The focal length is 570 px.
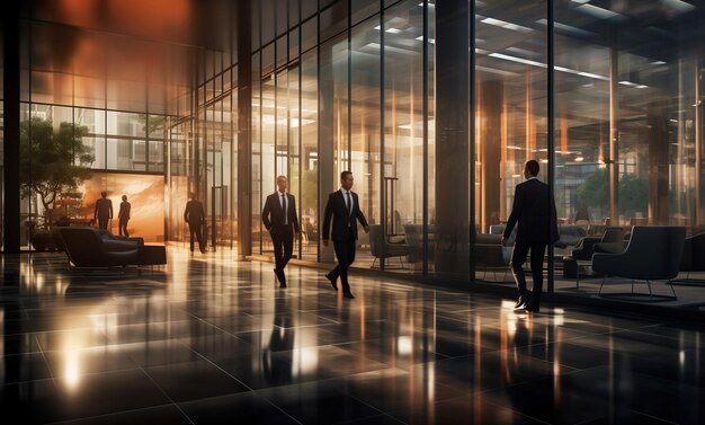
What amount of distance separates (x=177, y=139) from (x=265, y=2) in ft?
47.1

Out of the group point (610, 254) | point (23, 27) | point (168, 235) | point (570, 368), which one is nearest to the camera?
point (570, 368)

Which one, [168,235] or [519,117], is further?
[168,235]

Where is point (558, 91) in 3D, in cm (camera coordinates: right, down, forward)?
(308, -181, 859)

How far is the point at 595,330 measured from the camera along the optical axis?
6055mm

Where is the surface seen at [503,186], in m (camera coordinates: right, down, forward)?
(2.46, -0.42, 9.30)

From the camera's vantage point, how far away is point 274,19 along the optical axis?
14.3 m

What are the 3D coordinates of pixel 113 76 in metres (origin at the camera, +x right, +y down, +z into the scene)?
(-8.21, -4.67, 19.67)

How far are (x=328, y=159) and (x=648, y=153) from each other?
726cm

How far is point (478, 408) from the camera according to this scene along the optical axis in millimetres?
3455

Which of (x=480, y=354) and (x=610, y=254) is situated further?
(x=610, y=254)

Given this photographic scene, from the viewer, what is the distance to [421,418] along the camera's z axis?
10.7ft

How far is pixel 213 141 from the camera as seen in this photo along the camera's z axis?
21.8 metres

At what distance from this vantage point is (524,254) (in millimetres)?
7355

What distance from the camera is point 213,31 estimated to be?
14.8m

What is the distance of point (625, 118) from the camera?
904 cm

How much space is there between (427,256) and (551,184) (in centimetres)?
306

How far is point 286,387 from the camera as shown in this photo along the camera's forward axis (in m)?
3.87

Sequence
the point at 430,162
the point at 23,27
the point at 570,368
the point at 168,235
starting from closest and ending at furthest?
the point at 570,368 < the point at 430,162 < the point at 23,27 < the point at 168,235

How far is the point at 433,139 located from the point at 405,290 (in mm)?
2909

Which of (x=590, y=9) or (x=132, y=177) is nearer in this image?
(x=590, y=9)

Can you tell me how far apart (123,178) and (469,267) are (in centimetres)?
2191

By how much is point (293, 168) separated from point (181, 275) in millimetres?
4753
